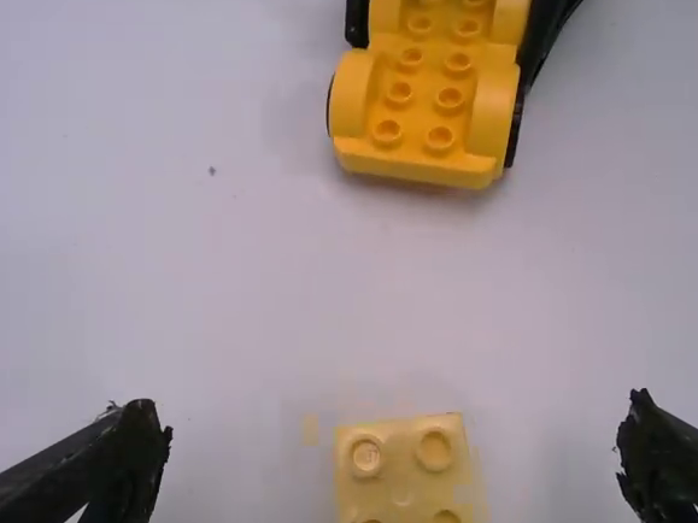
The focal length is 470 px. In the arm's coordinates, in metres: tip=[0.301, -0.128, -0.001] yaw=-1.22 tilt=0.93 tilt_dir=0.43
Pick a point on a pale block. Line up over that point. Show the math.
Pale block: at (399, 481)
Where the gripper would land: (398, 438)
Gap right in the image ≈ 0.000 m
Gap up in the image ≈ -0.009 m
Image right, in the arm's axes = (cos(yaw), sin(yaw)) = (cos(-1.22), sin(-1.22)) = (0.344, -0.939)
Image up, in the arm's axes = (-sin(yaw), cos(yaw)) = (0.939, 0.344)
Move = gap right × image right + gap up × image up = 0.000 × (0.344, -0.939) + (-0.009) × (0.939, 0.344) = (-0.008, -0.003) m
Goal = tip + move = (0.301, -0.128) + (-0.008, -0.003) = (0.293, -0.131) m
Length of the move = √((-0.008)² + (-0.003)²) = 0.009 m
Lined up already (within 0.02 m)? 0.009 < 0.02, so yes
